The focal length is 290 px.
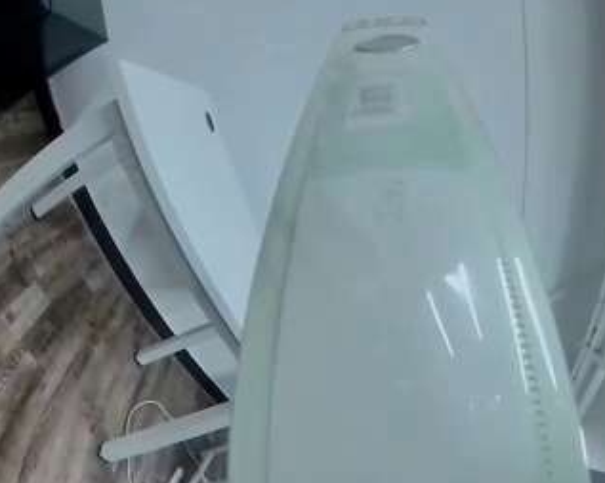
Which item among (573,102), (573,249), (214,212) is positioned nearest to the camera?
(214,212)

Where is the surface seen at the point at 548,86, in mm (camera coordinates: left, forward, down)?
(-1118, 1093, -890)

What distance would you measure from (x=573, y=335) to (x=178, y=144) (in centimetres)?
294.2

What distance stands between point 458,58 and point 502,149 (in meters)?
0.489

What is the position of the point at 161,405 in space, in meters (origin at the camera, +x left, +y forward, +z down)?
(0.822, 1.447, 0.810)

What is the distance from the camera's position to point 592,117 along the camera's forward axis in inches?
43.53

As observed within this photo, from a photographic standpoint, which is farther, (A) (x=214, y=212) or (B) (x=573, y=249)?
(B) (x=573, y=249)

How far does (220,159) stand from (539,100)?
4.791 feet

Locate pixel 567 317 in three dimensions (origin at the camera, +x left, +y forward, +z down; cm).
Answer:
(-209.8, 160.5, 51.7)

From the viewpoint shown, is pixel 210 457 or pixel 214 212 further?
pixel 210 457

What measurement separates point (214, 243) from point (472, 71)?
126.1 cm

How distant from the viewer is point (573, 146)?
1176mm

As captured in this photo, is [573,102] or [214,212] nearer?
[214,212]

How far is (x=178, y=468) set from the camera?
1.205 meters

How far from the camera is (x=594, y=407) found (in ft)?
4.671

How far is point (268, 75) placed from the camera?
1178 mm

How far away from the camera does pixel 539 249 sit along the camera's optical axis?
1.409 m

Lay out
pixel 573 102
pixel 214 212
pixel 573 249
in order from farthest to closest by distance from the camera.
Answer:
pixel 573 249
pixel 573 102
pixel 214 212

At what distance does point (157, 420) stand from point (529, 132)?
242.4cm

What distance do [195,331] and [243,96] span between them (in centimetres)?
97.1

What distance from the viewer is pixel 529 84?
110.7 centimetres

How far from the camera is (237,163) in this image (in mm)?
1292

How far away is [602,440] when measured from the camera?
1224 millimetres
